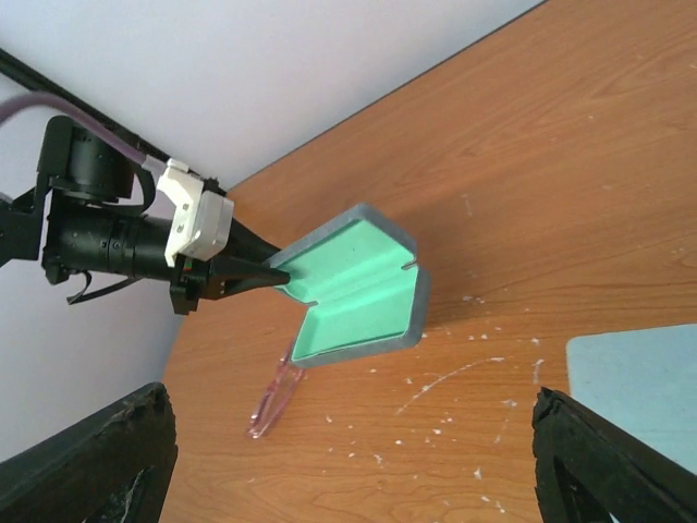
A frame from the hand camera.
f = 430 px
Which is further into the scene, the spot at x=599, y=163 or the spot at x=246, y=98?
The spot at x=246, y=98
Range to the spot at x=305, y=466?
447mm
camera to the spot at x=83, y=236 distance pls
349mm
From the camera, how far is the spot at x=349, y=252?
355mm
What depth does the camera see the spot at x=281, y=117 at?
807mm
Let me know the depth of the spot at x=21, y=149.
762mm
